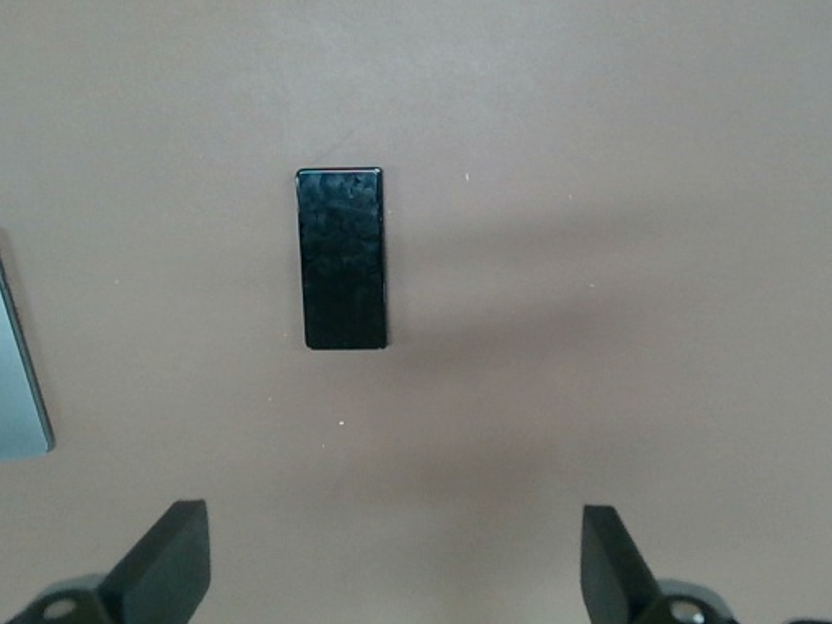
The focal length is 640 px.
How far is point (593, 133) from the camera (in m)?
0.532
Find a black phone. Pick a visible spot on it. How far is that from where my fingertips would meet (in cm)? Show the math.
Where the fingertips would meet: at (401, 519), depth ~ 16.4 cm
Black phone: at (338, 200), depth ~ 53.6 cm
Forward = object depth - fingertip depth = 53.6 - 16.4 = 37.2 cm
Right of the fingertips ~ -7.8 cm
Down from the fingertips ~ -13.4 cm
Distance = sqrt(forward**2 + right**2 + down**2) = sqrt(37.2**2 + (-7.8)**2 + (-13.4)**2) = 40.3 cm
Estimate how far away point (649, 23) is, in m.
0.513
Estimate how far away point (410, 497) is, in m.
0.607
